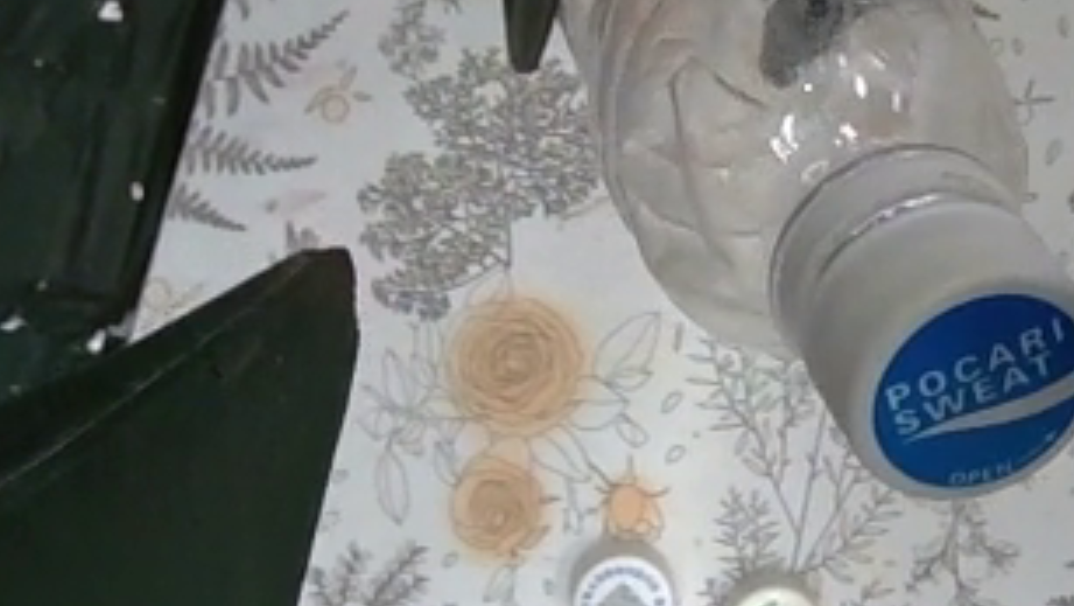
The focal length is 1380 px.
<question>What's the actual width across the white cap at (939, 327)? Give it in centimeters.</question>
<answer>3.9 centimeters</answer>
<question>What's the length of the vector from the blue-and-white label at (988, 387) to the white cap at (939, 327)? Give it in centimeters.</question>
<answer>0.9 centimeters</answer>
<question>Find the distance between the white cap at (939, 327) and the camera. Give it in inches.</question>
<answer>5.5 inches</answer>
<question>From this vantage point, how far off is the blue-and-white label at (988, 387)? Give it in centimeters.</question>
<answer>14.4 centimeters</answer>
